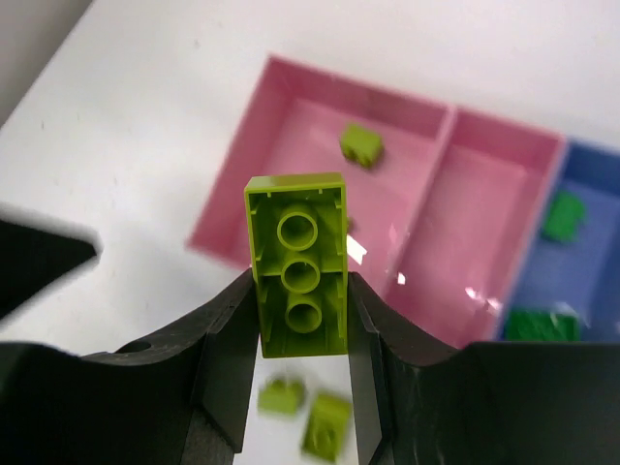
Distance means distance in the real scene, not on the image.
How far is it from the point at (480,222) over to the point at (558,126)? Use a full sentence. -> Going straight from the point at (480,222) to the point at (558,126) covers 10.4 centimetres.
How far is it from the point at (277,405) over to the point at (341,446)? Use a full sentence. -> Going straight from the point at (277,405) to the point at (341,446) covers 5.9 centimetres.
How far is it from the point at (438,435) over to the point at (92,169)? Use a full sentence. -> Going straight from the point at (438,435) to the point at (92,169) covers 45.6 centimetres.
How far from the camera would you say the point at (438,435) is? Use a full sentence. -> In this image, the depth of the point at (438,435) is roughly 4.3 centimetres.
